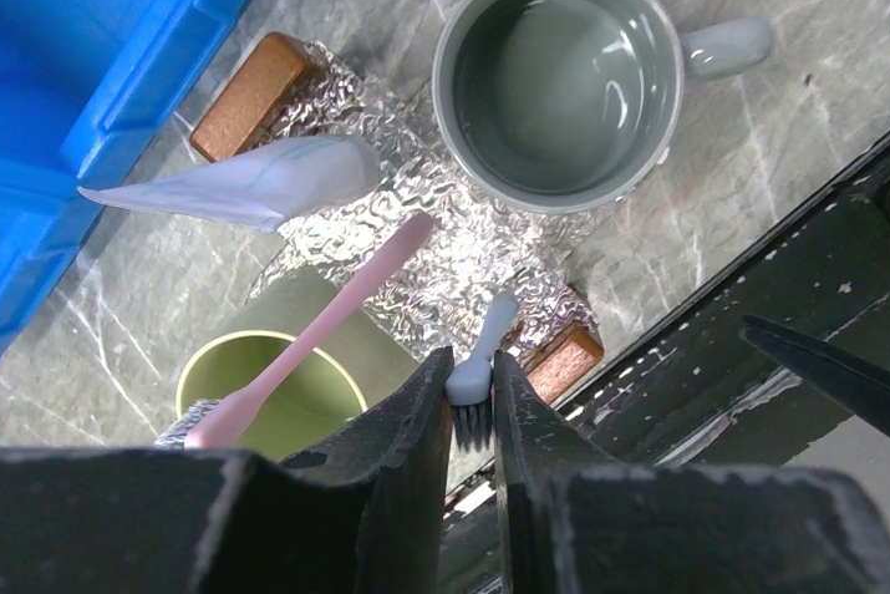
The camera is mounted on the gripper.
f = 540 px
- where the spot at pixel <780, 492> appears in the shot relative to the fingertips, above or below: below
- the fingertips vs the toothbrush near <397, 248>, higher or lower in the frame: lower
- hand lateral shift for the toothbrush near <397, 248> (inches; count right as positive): -1.4
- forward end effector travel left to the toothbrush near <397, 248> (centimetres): 7.5
